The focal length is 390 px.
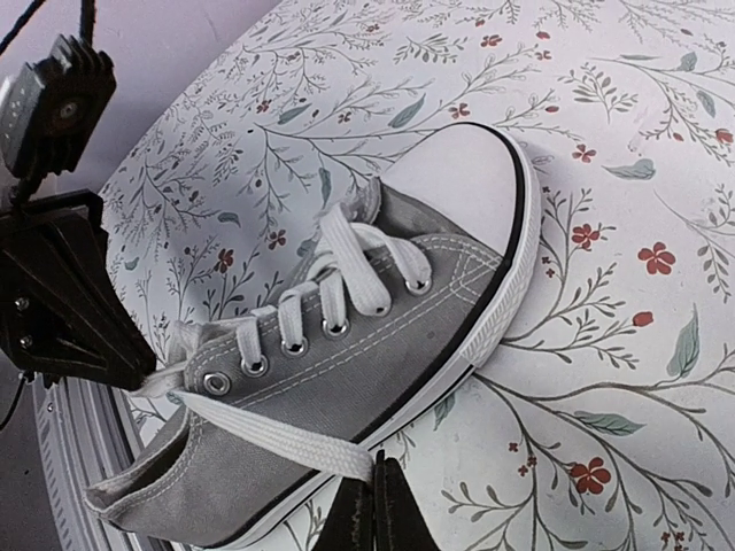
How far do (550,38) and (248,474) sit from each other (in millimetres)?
311

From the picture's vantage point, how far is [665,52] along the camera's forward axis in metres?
0.176

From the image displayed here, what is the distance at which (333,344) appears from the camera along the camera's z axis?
136 mm

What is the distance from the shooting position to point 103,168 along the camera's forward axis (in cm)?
50.3

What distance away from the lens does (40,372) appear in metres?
0.130

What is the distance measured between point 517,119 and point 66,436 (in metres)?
0.443

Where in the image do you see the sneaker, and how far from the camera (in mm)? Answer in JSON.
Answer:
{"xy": [379, 333], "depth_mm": 136}

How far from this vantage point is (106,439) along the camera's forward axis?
0.802ft

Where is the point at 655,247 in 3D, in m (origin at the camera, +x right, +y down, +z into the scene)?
(0.127, -0.012, 0.142)

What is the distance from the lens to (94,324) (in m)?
0.122

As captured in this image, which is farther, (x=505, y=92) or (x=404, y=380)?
(x=505, y=92)

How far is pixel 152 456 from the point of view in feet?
0.451

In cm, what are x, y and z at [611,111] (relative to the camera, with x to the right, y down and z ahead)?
(13.6, -9.1, 17.8)

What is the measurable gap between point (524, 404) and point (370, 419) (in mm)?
62

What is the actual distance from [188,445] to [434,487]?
0.327 feet

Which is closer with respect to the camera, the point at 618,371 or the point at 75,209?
the point at 618,371

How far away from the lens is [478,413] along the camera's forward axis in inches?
5.87

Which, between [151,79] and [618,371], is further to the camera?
[151,79]

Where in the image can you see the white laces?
(286,442)
